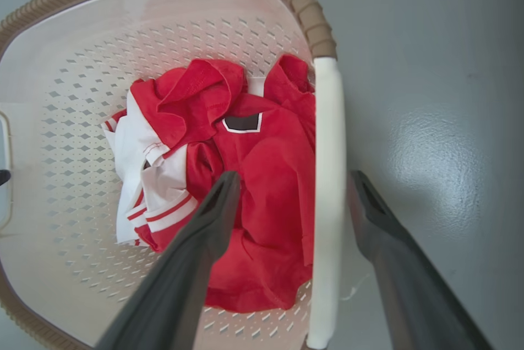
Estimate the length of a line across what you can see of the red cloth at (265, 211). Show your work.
Physical span ~ 18.4 cm
Edges: (212, 60), (295, 295)
Span in the image = sqrt((295 - 212)**2 + (295 - 60)**2) = 249 px
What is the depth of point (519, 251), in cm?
18.8
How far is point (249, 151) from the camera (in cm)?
21.5
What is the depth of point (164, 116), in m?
0.232
